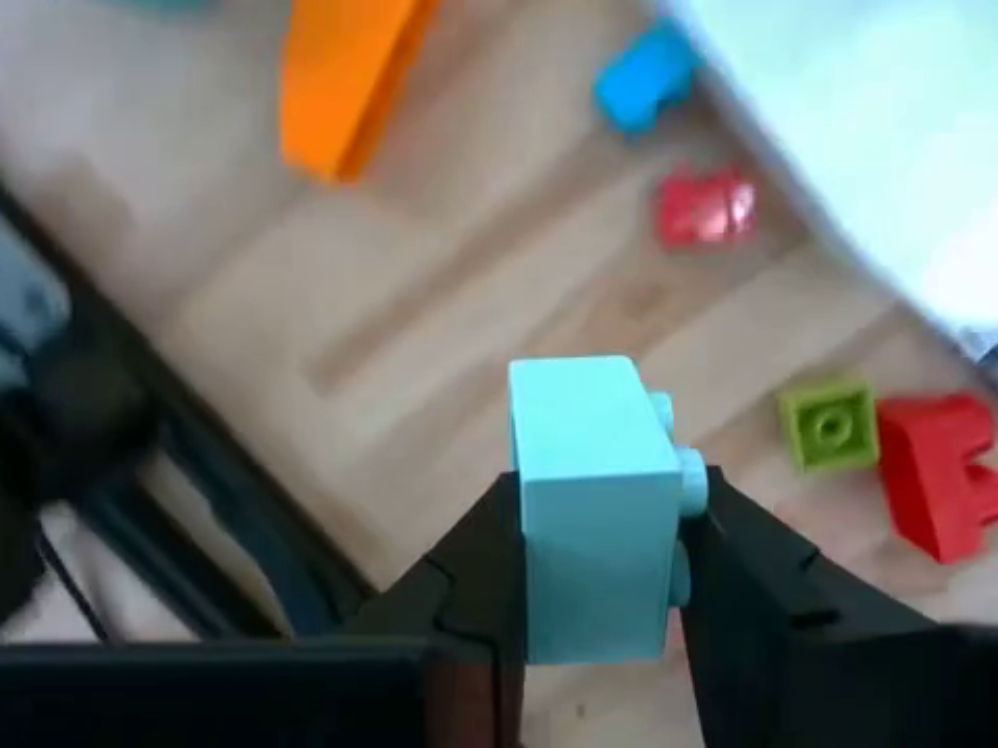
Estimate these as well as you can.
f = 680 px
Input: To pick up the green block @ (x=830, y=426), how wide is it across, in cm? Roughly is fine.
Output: 4cm
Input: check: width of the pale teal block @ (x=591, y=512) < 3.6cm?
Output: yep
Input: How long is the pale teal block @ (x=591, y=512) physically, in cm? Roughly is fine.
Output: 5cm
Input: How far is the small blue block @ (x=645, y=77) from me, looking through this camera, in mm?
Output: 231mm
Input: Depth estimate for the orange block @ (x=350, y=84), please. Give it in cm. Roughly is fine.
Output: 24cm
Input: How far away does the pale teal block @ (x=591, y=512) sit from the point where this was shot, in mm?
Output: 83mm
